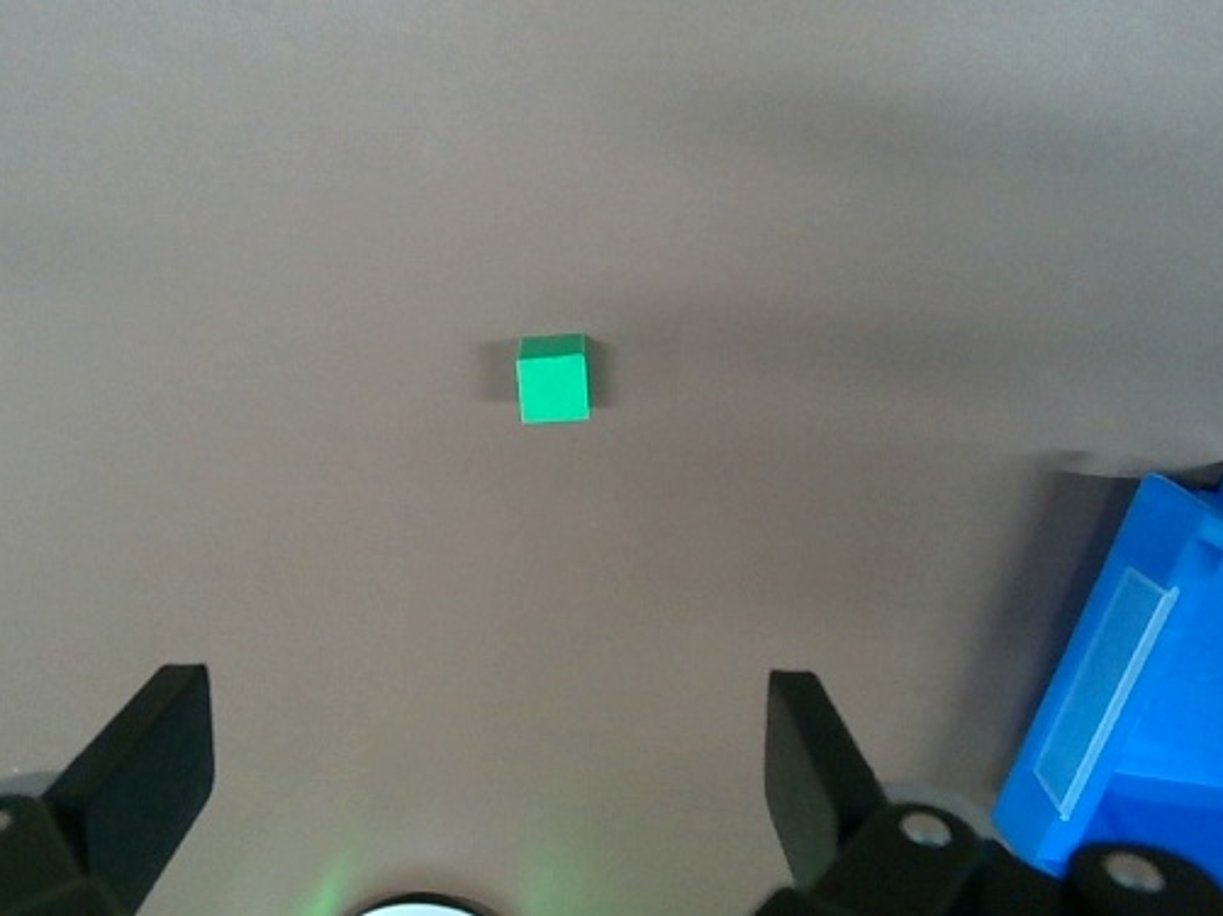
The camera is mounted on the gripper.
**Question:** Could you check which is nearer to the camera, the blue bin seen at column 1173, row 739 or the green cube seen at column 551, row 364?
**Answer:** the green cube

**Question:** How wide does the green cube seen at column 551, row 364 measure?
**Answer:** 1.4 inches

